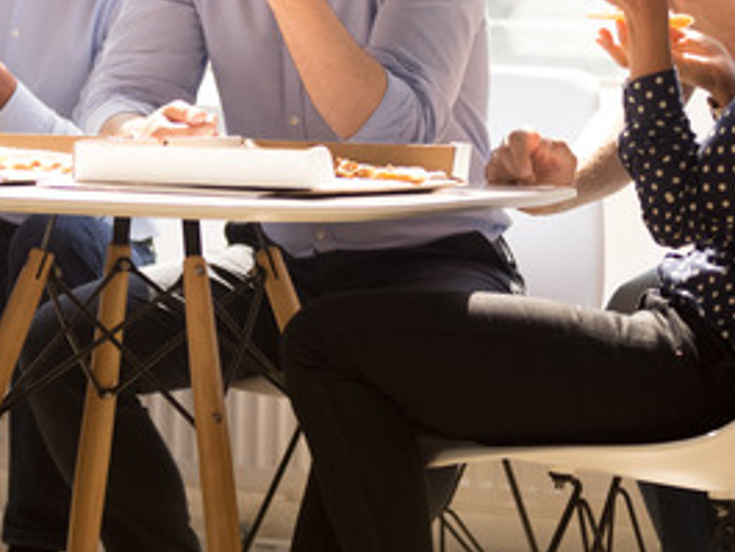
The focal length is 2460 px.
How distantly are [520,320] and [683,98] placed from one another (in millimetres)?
358

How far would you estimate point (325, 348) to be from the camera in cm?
276

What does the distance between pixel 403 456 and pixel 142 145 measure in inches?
17.8

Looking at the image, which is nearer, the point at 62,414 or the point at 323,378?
the point at 323,378

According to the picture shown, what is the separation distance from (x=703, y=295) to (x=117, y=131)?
0.88m

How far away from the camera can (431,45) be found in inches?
129

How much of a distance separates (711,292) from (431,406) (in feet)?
1.07

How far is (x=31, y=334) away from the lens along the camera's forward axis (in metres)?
3.47

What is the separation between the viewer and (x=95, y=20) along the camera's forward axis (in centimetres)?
371

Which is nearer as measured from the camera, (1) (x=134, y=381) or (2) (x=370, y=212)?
(2) (x=370, y=212)

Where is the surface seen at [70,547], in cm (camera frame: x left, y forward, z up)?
(39, 319, -35)

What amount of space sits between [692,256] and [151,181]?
623 millimetres

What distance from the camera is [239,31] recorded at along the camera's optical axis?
3450 millimetres

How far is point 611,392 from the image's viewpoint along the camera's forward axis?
8.83 feet

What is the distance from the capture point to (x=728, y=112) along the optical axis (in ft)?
8.80

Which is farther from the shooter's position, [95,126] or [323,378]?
[95,126]

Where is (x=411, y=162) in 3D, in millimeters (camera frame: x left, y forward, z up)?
(-52, 2901, 133)

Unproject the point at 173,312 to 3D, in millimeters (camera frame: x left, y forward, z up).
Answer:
(262, 3328, -49)

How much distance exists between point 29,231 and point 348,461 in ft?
2.96

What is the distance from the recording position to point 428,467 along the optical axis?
113 inches

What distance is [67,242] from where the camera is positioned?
3.52 metres
